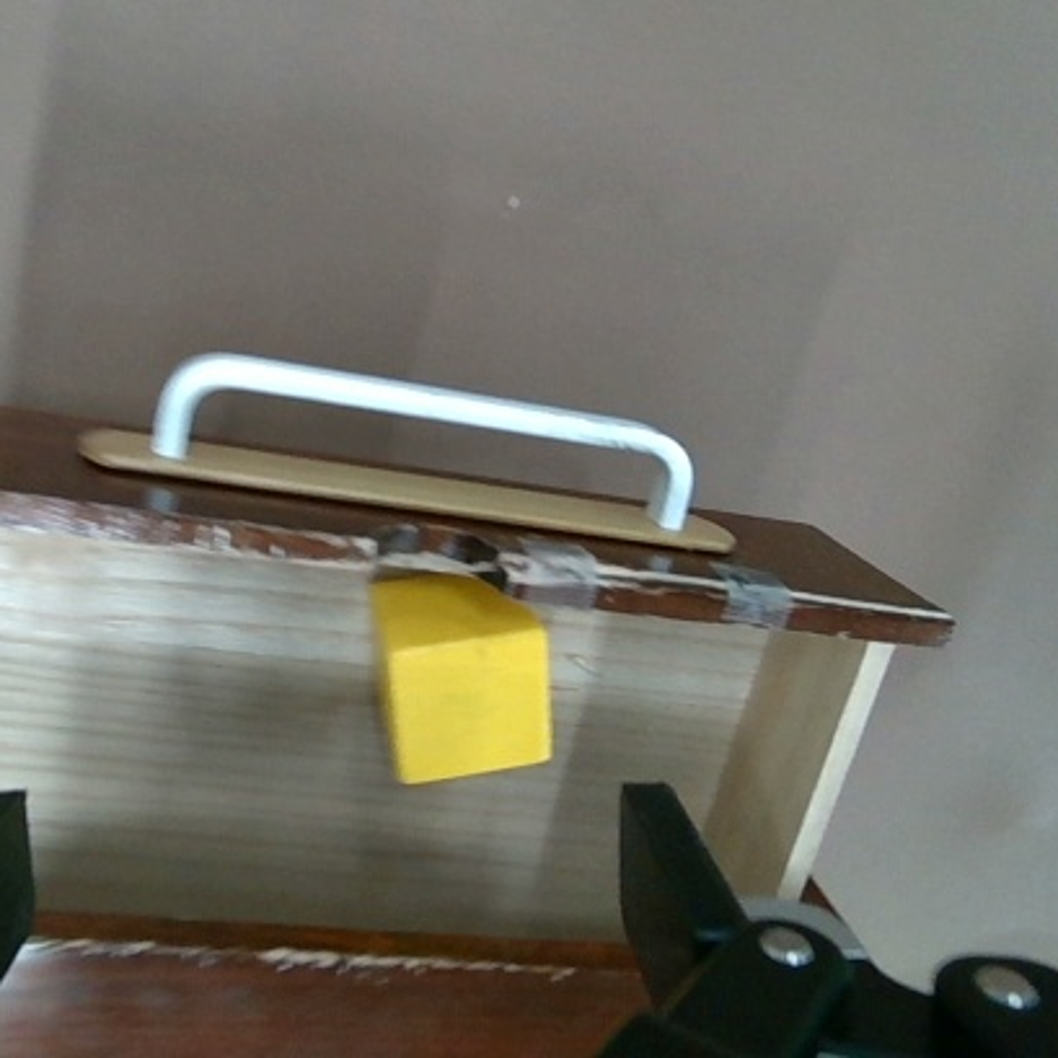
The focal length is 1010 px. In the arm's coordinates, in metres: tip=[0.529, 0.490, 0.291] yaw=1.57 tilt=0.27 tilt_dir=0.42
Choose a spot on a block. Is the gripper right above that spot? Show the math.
Block: at (459, 645)
Going straight down, the gripper lands at: (301, 513)
Offset right in the picture ≈ 0.045 m
Offset up in the picture ≈ -0.049 m
Picture right, in the arm's axes = (cos(yaw), sin(yaw)) = (cos(1.57), sin(1.57)) = (0.001, 1.000)
Picture up, in the arm's axes = (-sin(yaw), cos(yaw)) = (-1.000, 0.001)
Move = offset right · picture right + offset up · picture up = 0.045 · (0.001, 1.000) + (-0.049) · (-1.000, 0.001) = (0.049, 0.045) m
Target = tip + move = (0.529, 0.490) + (0.049, 0.045) = (0.578, 0.535) m
Distance to move = √(0.049² + 0.045²) = 0.067 m
Lined up (within 0.02 m)? 0.067 ≥ 0.02, so no
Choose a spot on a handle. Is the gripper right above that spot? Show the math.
Handle: at (208, 373)
Going straight down, the gripper lands at: (301, 513)
Offset right in the picture ≈ -0.024 m
Offset up in the picture ≈ 0.032 m
Picture right, in the arm's axes = (cos(yaw), sin(yaw)) = (cos(1.57), sin(1.57)) = (0.001, 1.000)
Picture up, in the arm's axes = (-sin(yaw), cos(yaw)) = (-1.000, 0.001)
Move = offset right · picture right + offset up · picture up = -0.024 · (0.001, 1.000) + 0.032 · (-1.000, 0.001) = (-0.032, -0.024) m
Target = tip + move = (0.529, 0.490) + (-0.032, -0.024) = (0.497, 0.466) m
Distance to move = √((-0.032)² + (-0.024)²) = 0.040 m
Lined up (within 0.02 m)? 0.040 ≥ 0.02, so no
